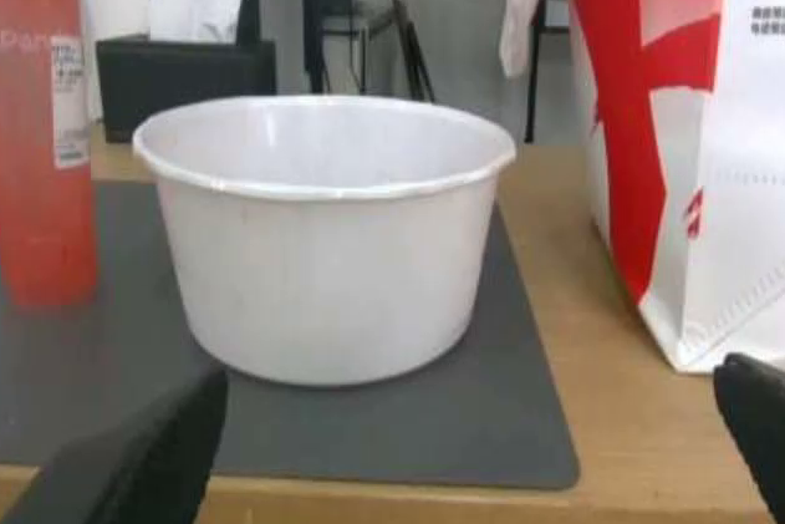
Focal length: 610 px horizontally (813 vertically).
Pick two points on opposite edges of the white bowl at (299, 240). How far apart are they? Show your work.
True span: about 18.1 cm
Edge pixels: (168, 240), (487, 240)
Span in pixels = 487 - 168 = 319 px
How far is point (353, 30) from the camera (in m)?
1.978
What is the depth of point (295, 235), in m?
0.291
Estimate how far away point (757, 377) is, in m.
0.108
